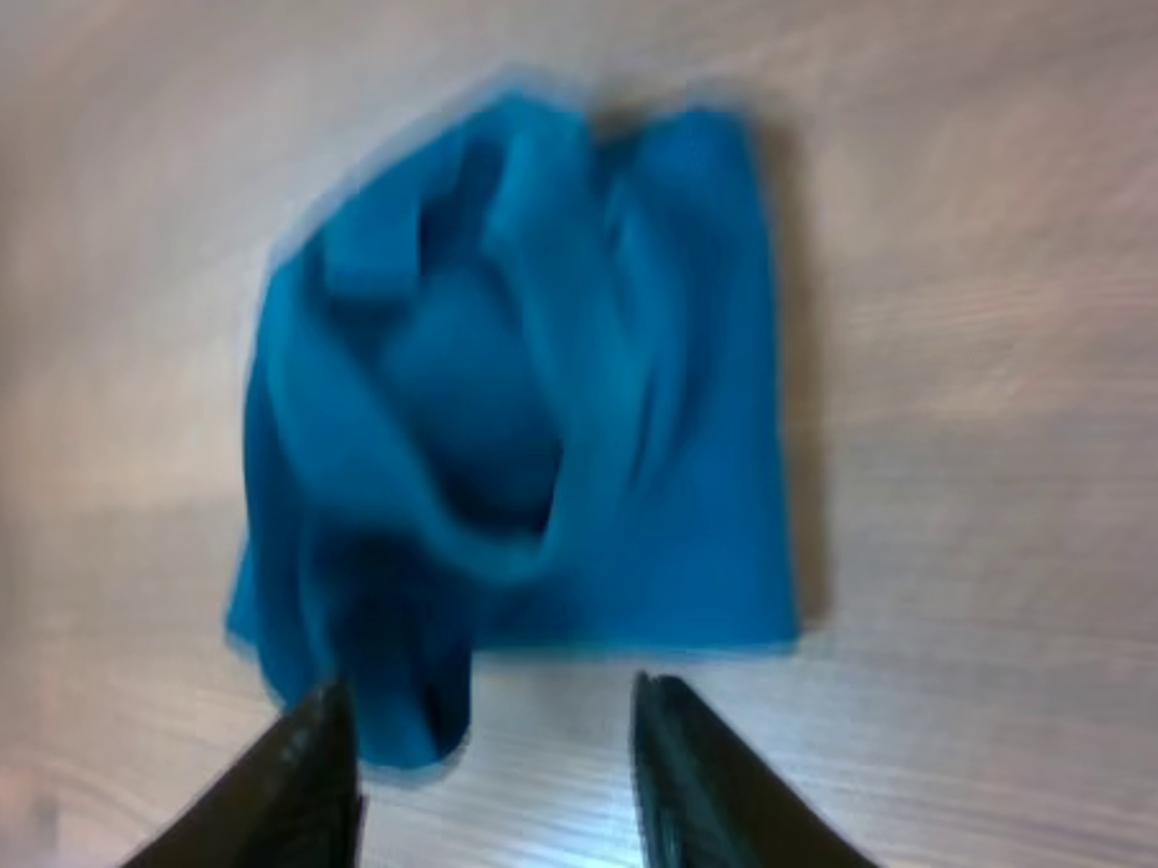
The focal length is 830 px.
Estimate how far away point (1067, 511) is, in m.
0.249
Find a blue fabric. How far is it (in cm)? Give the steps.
Location: (513, 471)
Edges: (475, 116), (513, 646)
Apparent size = sqrt((513 - 475)**2 + (646 - 116)**2) = 531 px
True size ~ 20.9 cm
Depth = focal length * true size / apparent size = 830 * 20.9 / 531 = 32.7 cm
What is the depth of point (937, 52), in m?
0.271
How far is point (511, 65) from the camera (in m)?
0.378
